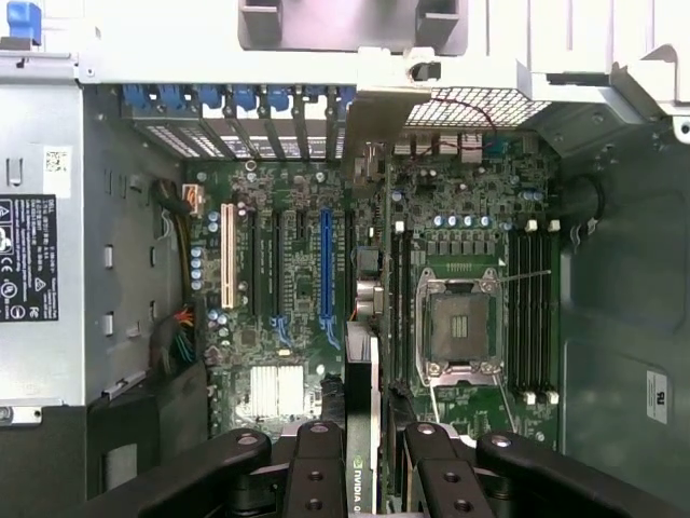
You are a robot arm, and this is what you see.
Query: From this vantage point, how far off is point (x=165, y=368)? Use a full sentence.
Result: Looking through the camera, point (x=165, y=368) is about 290 mm away.
Query: Please tell me the depth of point (x=315, y=493) as seen from the camera. Use a full sentence.
Result: From the lens, point (x=315, y=493) is about 77 mm away.
Query: Which object lies further away from the lens, point (x=326, y=437) or point (x=83, y=38)? Use a full sentence.
Result: Comparing how far point (x=326, y=437) and point (x=83, y=38) are from the camera, the farther is point (x=83, y=38).
Query: Next, the distance between point (x=315, y=493) and point (x=165, y=368). Use a full sentence.
Result: The vector from point (x=315, y=493) to point (x=165, y=368) has a length of 244 mm.
Query: Distance of point (x=311, y=436) from the lens? Use a full sentence.
Result: From the viewpoint of this photo, point (x=311, y=436) is 103 mm away.
Query: What is the depth value of point (x=32, y=441)? Use a full sentence.
Result: In this image, the depth of point (x=32, y=441) is roughly 211 mm.
Query: distance from camera to point (x=507, y=424)? Use a full sentence.
Result: The camera depth at point (x=507, y=424) is 373 mm.
